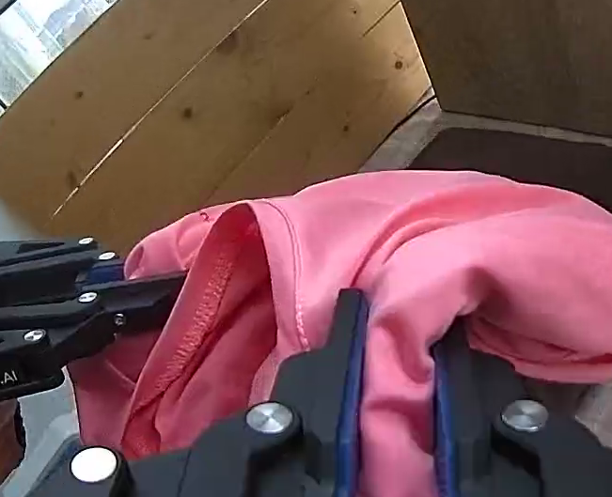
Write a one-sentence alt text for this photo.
Two black robotic grippers hold a pink garment in front of wooden boards.
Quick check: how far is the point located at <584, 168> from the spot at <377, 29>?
29 centimetres
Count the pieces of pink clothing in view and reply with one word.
One
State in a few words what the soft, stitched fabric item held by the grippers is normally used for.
Wearing as clothing
